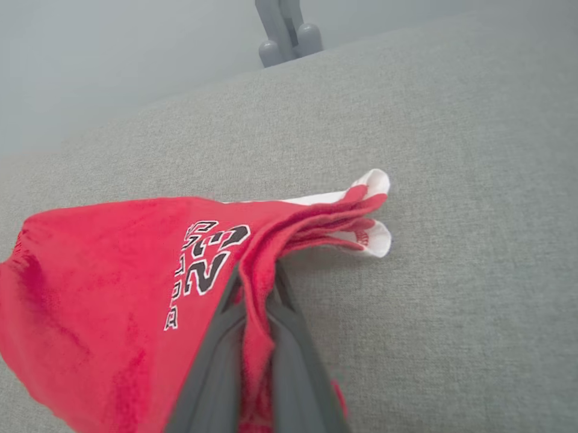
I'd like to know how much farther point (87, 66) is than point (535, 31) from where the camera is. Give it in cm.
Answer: Roughly 34.2 centimeters
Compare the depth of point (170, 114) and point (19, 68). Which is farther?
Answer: Point (19, 68)
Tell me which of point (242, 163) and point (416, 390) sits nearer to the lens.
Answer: Point (416, 390)
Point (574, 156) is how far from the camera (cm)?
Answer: Roughly 17.3 centimeters
